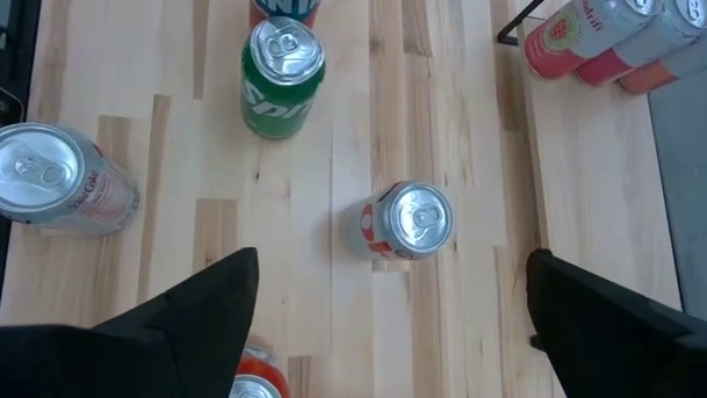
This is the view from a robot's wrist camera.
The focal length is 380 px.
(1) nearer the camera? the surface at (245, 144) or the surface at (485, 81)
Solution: surface at (245, 144)
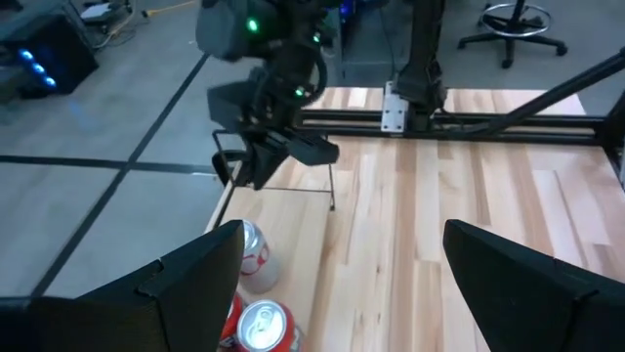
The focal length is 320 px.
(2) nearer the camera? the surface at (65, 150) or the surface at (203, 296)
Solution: surface at (203, 296)
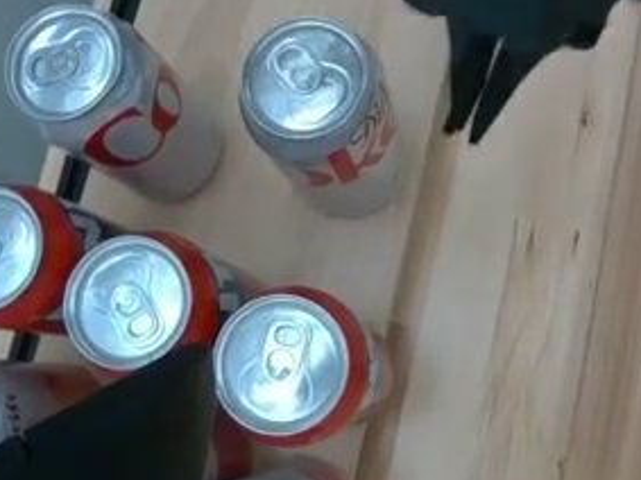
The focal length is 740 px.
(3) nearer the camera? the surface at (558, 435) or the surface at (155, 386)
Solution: surface at (155, 386)
